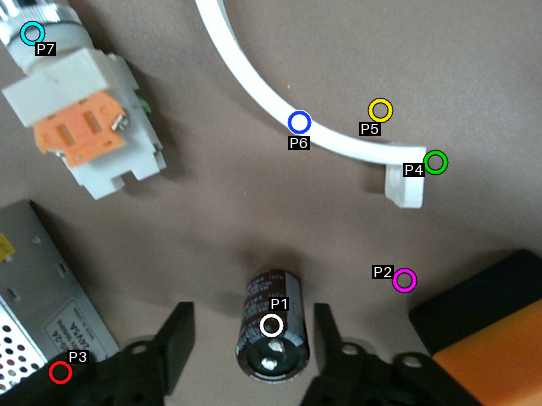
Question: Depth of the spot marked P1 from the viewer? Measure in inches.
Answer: 5 in

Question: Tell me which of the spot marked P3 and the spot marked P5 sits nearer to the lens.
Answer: the spot marked P3

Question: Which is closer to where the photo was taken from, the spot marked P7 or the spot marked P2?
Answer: the spot marked P7

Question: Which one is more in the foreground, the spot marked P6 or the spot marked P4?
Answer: the spot marked P6

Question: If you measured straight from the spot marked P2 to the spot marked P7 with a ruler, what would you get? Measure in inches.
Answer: 7 in

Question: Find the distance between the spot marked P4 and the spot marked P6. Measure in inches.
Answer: 3 in

